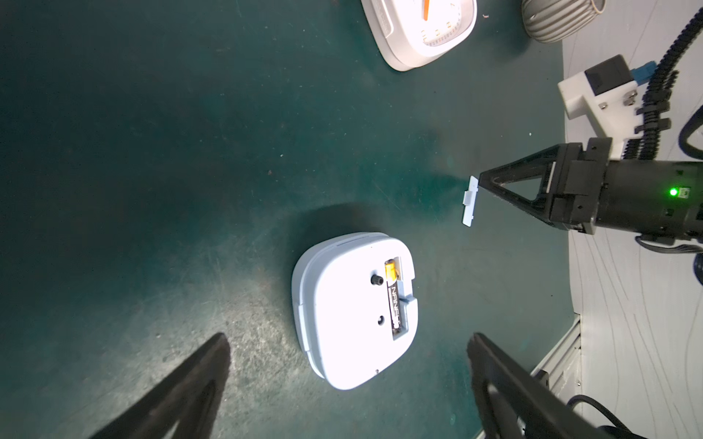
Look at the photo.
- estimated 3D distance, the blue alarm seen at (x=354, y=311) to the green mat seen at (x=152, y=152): 14.3 centimeters
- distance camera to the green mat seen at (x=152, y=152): 13.0 centimeters
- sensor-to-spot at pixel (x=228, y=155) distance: 15.1 centimeters
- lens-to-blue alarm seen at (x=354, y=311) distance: 15.9 centimeters
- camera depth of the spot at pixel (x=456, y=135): 27.9 centimeters
